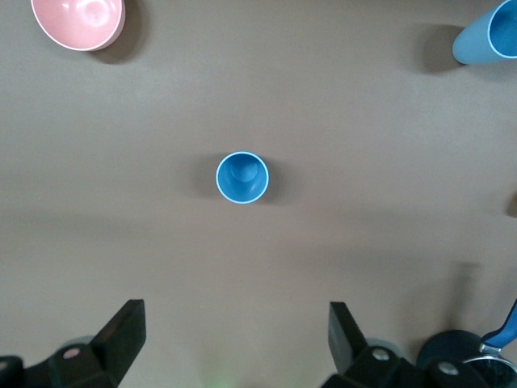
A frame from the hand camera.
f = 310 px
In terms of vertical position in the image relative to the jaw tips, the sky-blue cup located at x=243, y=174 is further up.
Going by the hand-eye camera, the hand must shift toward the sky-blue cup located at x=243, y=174 up.
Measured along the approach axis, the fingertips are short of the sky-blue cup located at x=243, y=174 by 417 millimetres.
